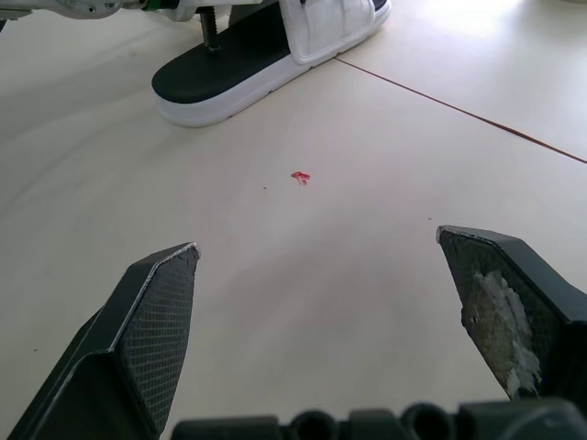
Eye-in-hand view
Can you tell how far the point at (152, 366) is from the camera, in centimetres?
around 6.9 centimetres
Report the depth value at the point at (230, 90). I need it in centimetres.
around 26.9 centimetres
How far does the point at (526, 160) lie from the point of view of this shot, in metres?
around 0.219 metres
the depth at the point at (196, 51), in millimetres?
around 300 millimetres
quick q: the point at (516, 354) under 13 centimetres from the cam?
yes
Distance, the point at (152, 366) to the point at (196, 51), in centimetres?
around 29.2 centimetres
